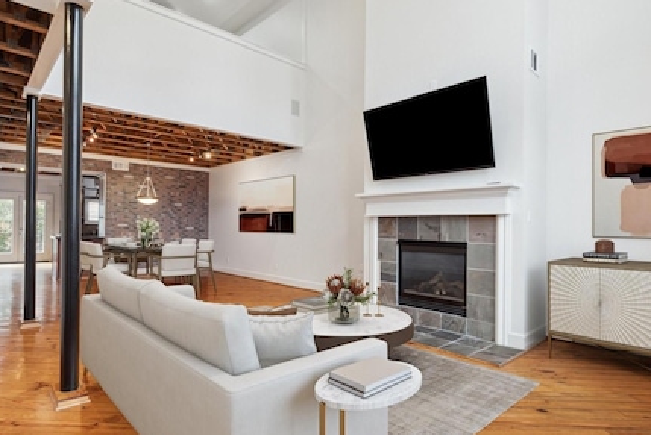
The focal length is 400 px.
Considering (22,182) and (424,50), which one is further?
(22,182)

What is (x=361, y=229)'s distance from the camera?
5.99 m

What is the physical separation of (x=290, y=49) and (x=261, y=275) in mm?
4285

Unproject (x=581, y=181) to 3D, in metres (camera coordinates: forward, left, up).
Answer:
(3.89, -2.44, 0.34)

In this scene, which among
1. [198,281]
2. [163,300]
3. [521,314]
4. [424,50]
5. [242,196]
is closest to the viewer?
[163,300]

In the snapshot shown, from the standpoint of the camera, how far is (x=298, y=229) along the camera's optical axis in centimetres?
705

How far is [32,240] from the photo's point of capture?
4.34 m

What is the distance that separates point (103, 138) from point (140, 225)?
1698mm

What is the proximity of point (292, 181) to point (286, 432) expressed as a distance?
5.97m

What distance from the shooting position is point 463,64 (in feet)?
13.3

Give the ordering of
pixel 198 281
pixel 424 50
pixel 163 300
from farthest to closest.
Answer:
pixel 198 281 > pixel 424 50 > pixel 163 300

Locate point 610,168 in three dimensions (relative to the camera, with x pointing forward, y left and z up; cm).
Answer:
(370, -258, 44)

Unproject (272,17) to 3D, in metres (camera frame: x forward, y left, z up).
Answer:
(7.61, 1.02, 3.79)

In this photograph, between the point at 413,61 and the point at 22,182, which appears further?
the point at 22,182

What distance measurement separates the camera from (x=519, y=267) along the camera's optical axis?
3726 mm

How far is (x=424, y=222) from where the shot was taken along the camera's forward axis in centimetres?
437

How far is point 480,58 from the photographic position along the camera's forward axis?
13.0 ft

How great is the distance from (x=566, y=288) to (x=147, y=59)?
17.0ft

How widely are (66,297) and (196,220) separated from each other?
24.8 ft

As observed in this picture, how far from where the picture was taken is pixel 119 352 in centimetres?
212

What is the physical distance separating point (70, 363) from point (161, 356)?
1319mm

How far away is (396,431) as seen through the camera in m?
2.20

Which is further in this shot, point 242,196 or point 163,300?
point 242,196
